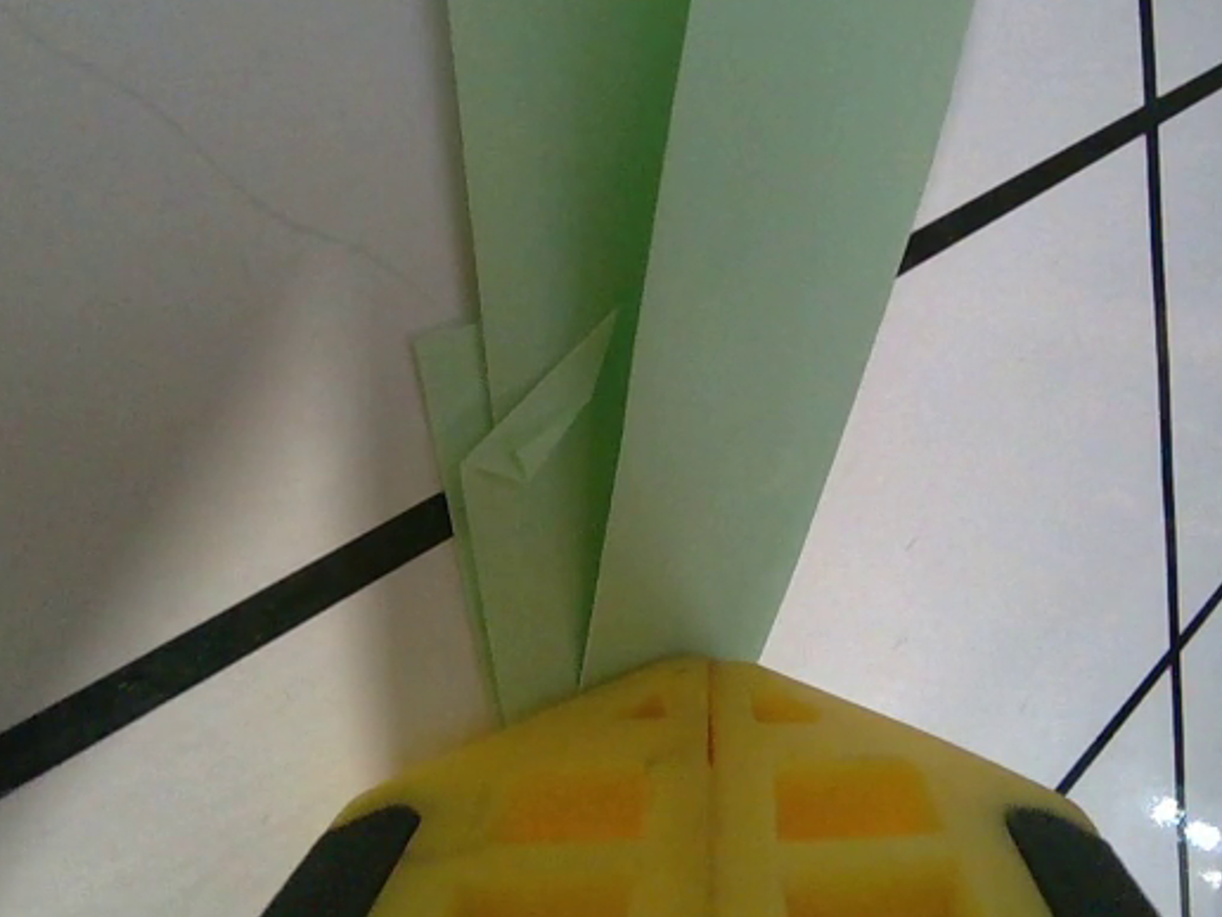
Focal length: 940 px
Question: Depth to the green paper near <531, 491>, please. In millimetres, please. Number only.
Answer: 78

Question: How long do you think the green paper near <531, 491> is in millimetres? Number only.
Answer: 30

